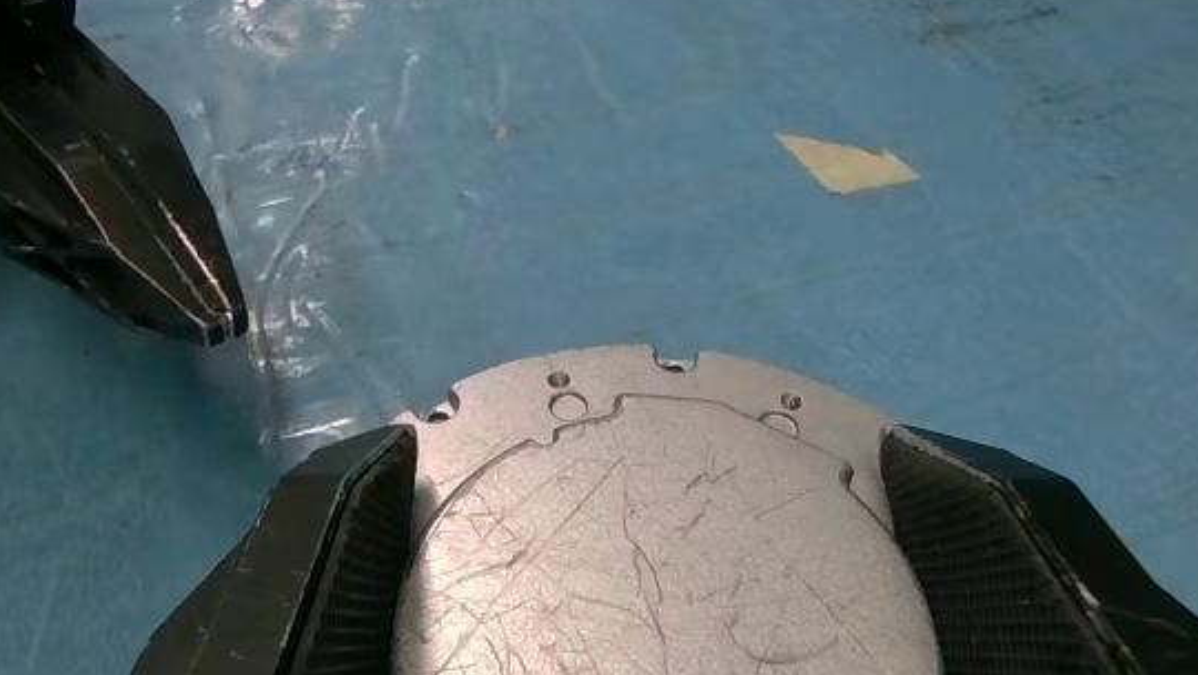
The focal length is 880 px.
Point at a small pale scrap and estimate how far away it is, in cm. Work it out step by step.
Location: (846, 169)
Endpoints: (799, 160), (913, 181)
Apparent size = sqrt((913 - 799)^2 + (181 - 160)^2) = 116 px
Physical size ≈ 3.1 cm
Depth = focal length * physical size / apparent size = 880 * 3.1 / 116 = 23.5 cm
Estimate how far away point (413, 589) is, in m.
0.09
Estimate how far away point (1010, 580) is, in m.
0.07
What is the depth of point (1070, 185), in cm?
23.7
